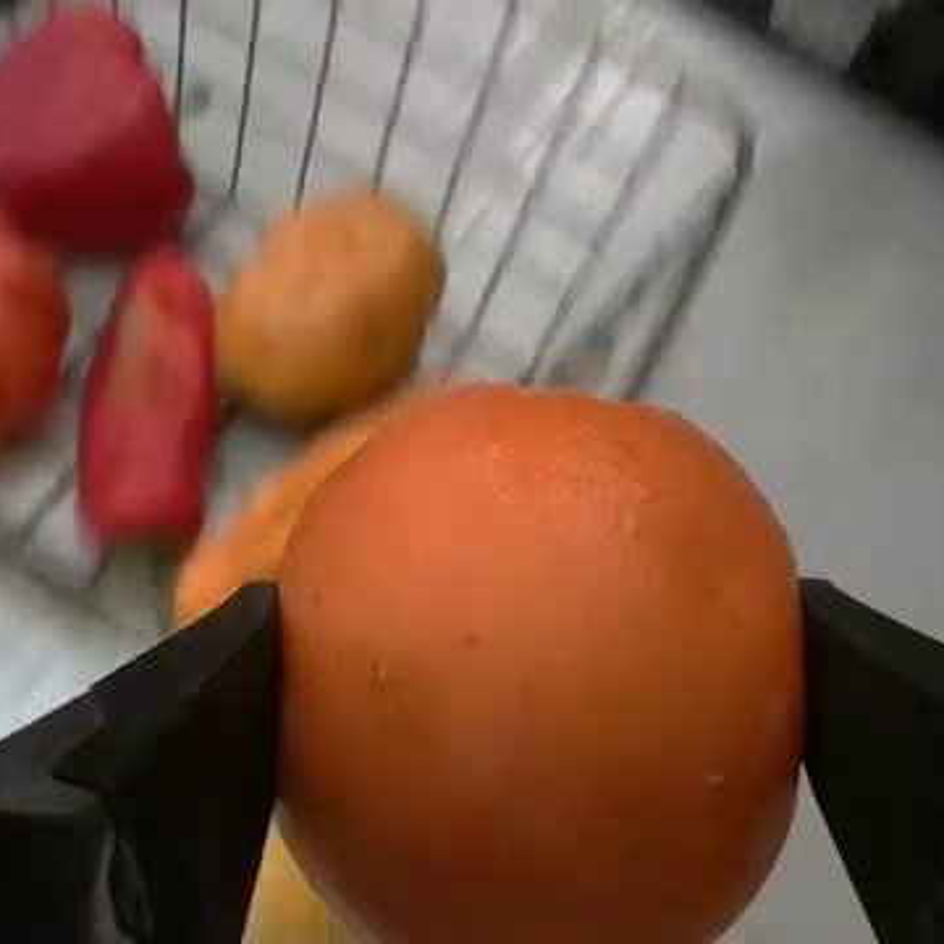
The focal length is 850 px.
**If the orange round fruit near (541, 591) is tapped gently on its left side as the camera sees it, so it shifts a bit, are the red chili near (150, 384) and the orange round fruit near (541, 591) further apart or closer together afterwards?**
further apart

**Which edge should a side-to-side scan start from, right or left, if the orange round fruit near (541, 591) is meant to come after the red chili near (150, 384)?**
left

**If someone said the red chili near (150, 384) is farther from the camera than the orange round fruit near (541, 591), would they be wrong or right?**
right

**If you rotated this photo by 180 degrees, would the orange round fruit near (541, 591) be the higher of the two, compared with the red chili near (150, 384)?**
yes

